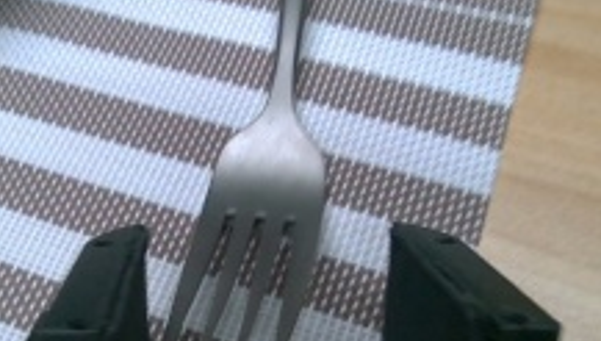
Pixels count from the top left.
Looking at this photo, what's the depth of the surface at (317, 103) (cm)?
13.7 cm
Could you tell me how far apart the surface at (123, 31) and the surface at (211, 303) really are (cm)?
7.3 cm
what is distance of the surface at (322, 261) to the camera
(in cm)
11.8 cm
